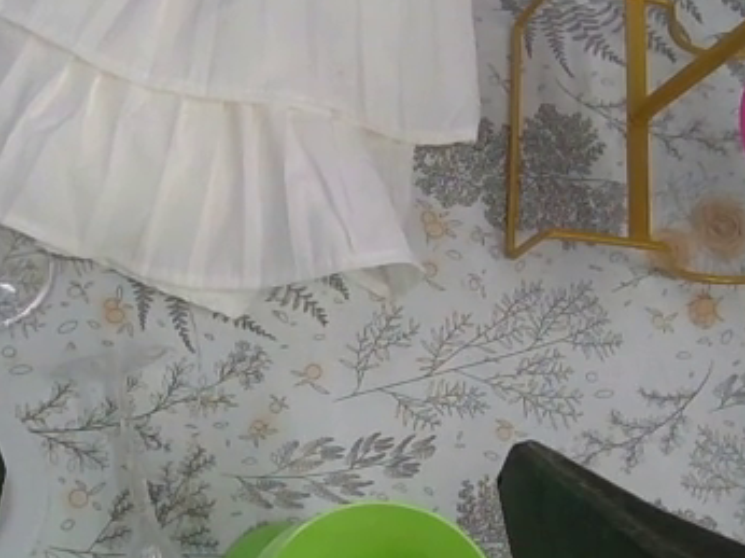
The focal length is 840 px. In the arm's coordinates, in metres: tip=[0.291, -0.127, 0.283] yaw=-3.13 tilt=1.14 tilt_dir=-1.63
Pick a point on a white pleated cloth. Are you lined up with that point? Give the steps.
White pleated cloth: pixel (220, 11)
Going straight down, the gripper lands at: (163, 527)
Gap right in the picture ≈ 0.018 m
Gap up in the picture ≈ 0.252 m
Picture right, in the arm's axes = (cos(yaw), sin(yaw)) = (cos(-3.13), sin(-3.13)) = (-1.000, -0.012)
Picture up, in the arm's axes = (-sin(yaw), cos(yaw)) = (0.012, -1.000)
Move = gap right × picture right + gap up × picture up = 0.018 × (-1.000, -0.012) + 0.252 × (0.012, -1.000) = (-0.015, -0.252) m
New position = tip + move = (0.291, -0.127) + (-0.015, -0.252) = (0.276, -0.379) m
Length of the move = √((-0.015)² + (-0.252)²) = 0.252 m
Lined up (within 0.02 m)? 0.252 ≥ 0.02, so no
